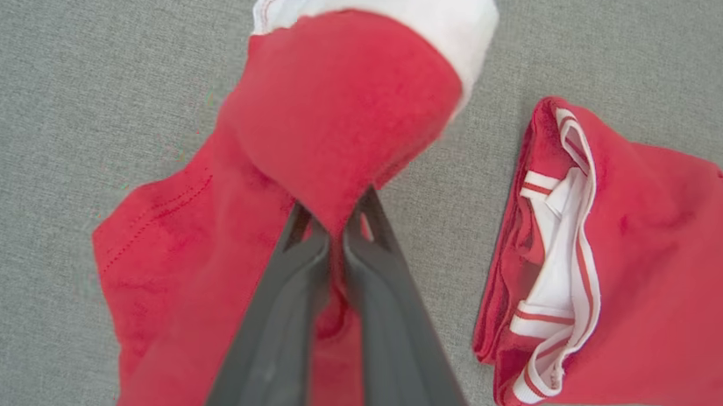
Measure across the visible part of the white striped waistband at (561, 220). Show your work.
Real size ≈ 14.2 cm
Edge pixels: (549, 396), (570, 111)
Size in the image = √((570 − 549)² + (396 − 111)²) = 286 px
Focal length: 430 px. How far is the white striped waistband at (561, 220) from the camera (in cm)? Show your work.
Distance from the camera = focal length × real size ÷ size in the image = 430 × 14.2 ÷ 286 = 21.3 cm
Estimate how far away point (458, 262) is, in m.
0.252
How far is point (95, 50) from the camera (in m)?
0.242
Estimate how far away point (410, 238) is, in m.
0.250
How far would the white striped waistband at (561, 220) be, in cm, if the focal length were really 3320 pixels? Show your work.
Distance from the camera = focal length × real size ÷ size in the image = 3320 × 14.2 ÷ 286 = 164.8 cm
